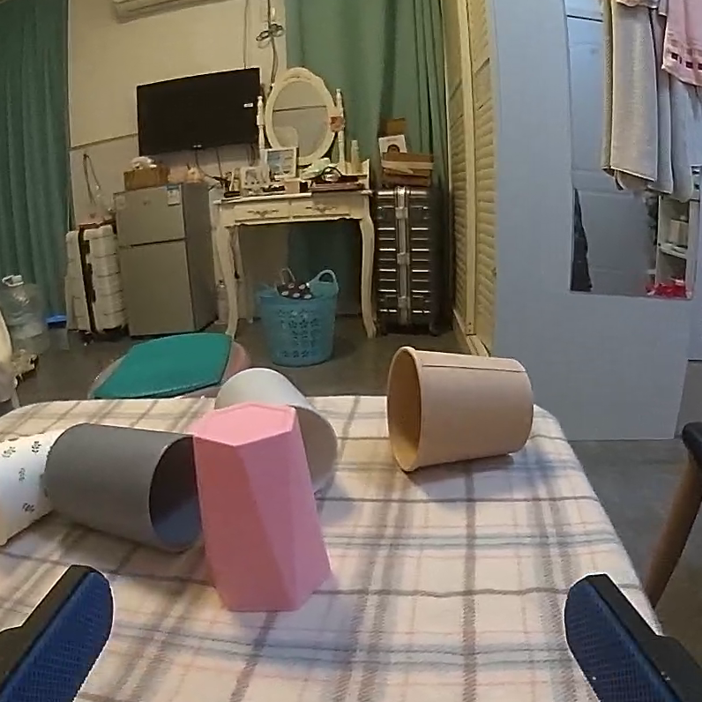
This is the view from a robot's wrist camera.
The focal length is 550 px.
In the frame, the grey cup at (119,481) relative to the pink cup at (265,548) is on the left.
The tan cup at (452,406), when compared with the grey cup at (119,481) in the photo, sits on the right.
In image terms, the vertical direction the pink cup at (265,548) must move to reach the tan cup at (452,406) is up.
